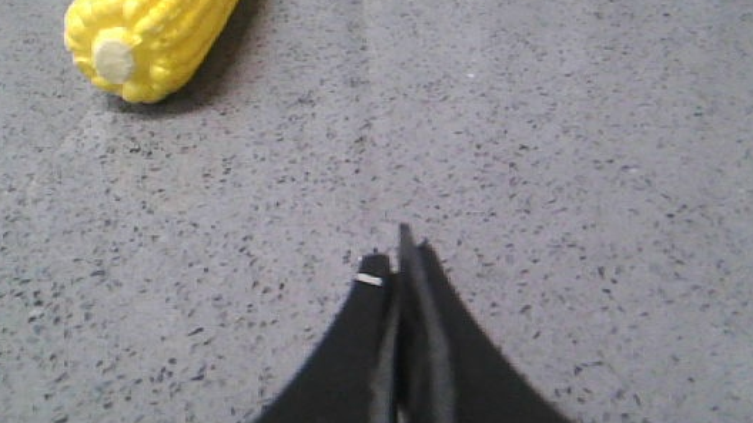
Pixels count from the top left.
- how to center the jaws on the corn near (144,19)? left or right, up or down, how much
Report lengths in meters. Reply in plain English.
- The offset is 0.089 m left and 0.015 m up.
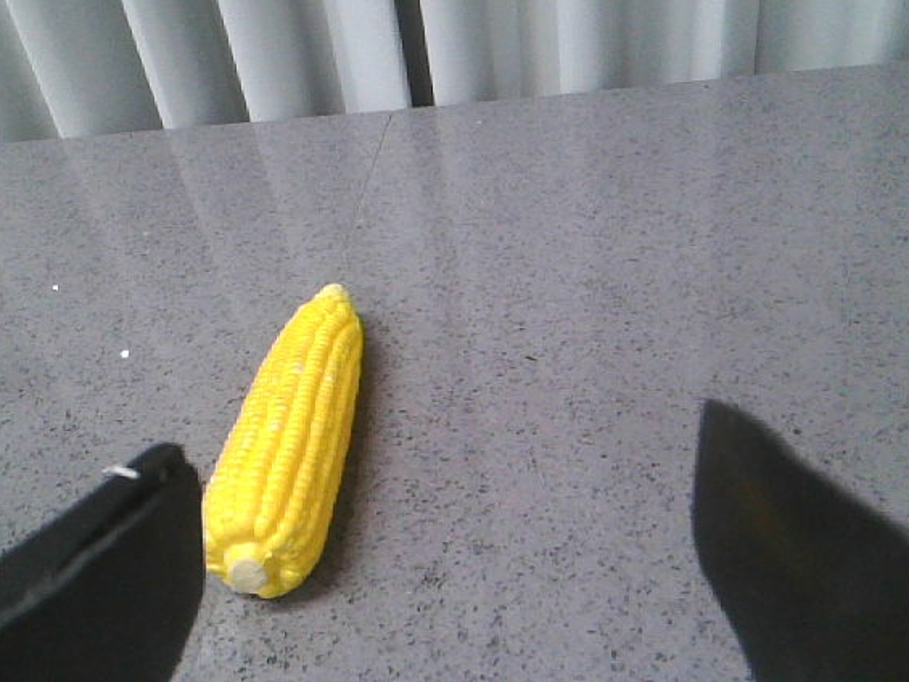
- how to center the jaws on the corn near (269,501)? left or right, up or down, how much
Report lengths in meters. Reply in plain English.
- The offset is 0.065 m left and 0.105 m down.
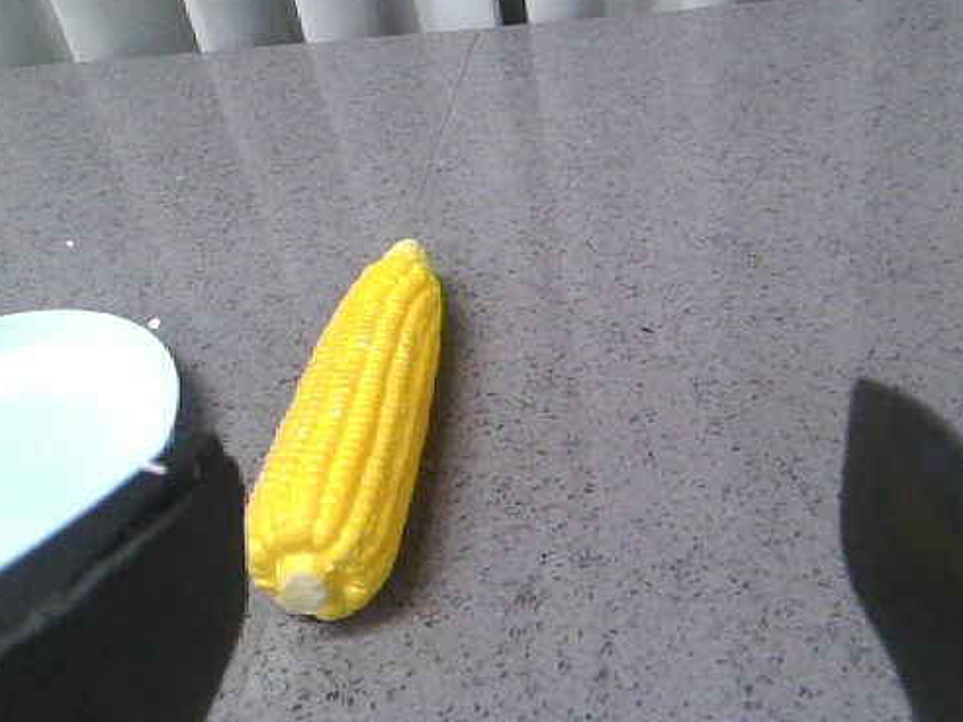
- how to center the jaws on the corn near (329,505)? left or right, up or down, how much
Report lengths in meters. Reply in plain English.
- The offset is 0.064 m left and 0.108 m down.
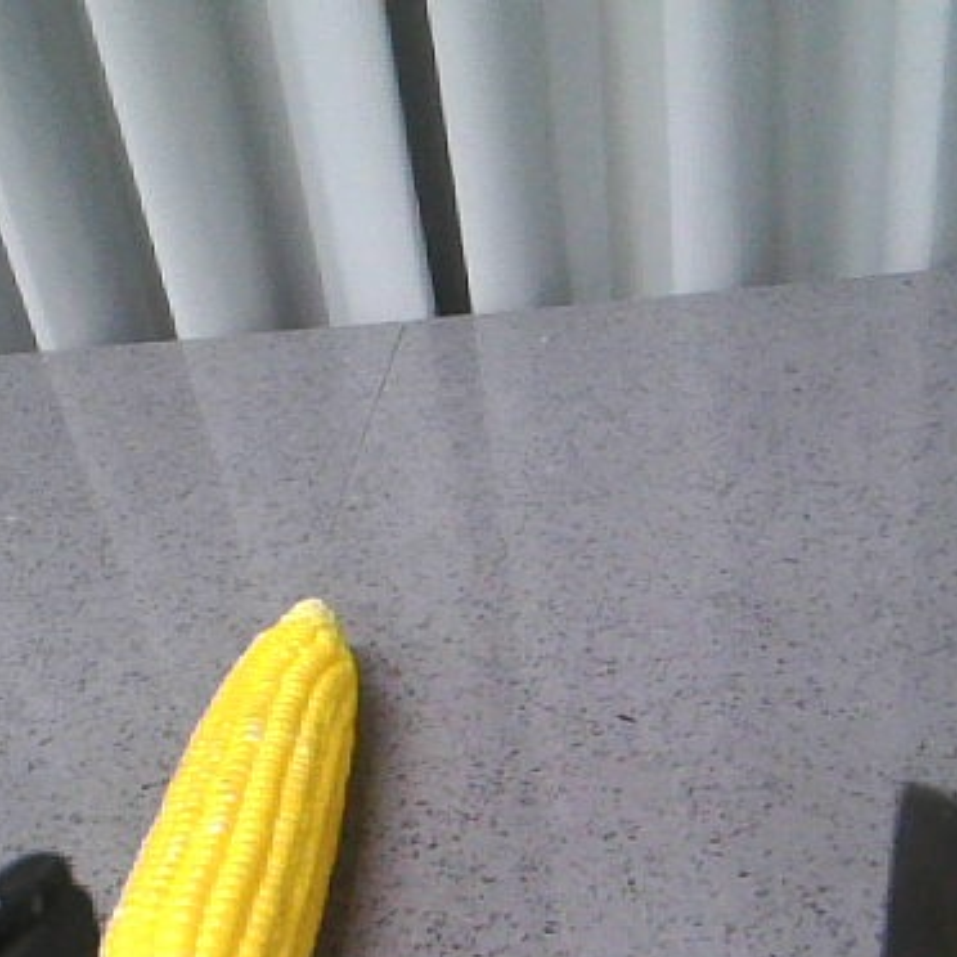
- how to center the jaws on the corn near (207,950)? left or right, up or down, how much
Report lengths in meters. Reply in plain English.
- The offset is 0.065 m left and 0.106 m down.
